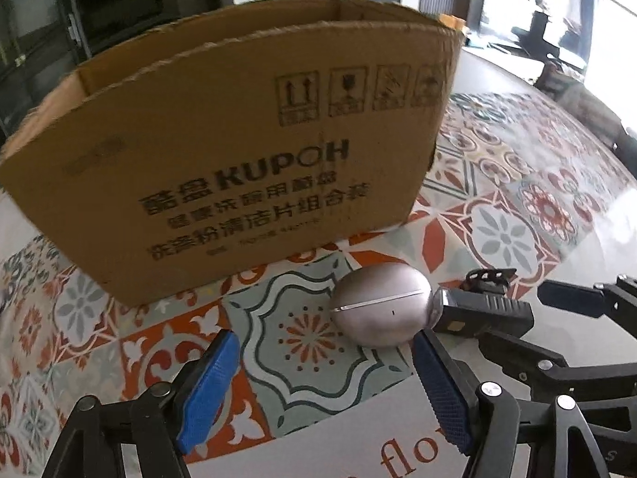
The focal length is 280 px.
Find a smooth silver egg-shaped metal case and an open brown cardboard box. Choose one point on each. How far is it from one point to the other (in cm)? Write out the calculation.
Smooth silver egg-shaped metal case: pixel (382, 304), depth ≈ 15.6 cm
Open brown cardboard box: pixel (236, 161), depth ≈ 11.6 cm
Difference across the image ≈ 9.9 cm
Depth difference = 15.6 - 11.6 = 4.0 cm
Total distance = sqrt(difference across the image^2 + depth difference^2) = sqrt(9.9^2 + 4.0^2) = 10.7 cm
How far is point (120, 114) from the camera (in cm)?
7.3
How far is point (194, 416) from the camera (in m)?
0.069
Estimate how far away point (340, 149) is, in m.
0.132
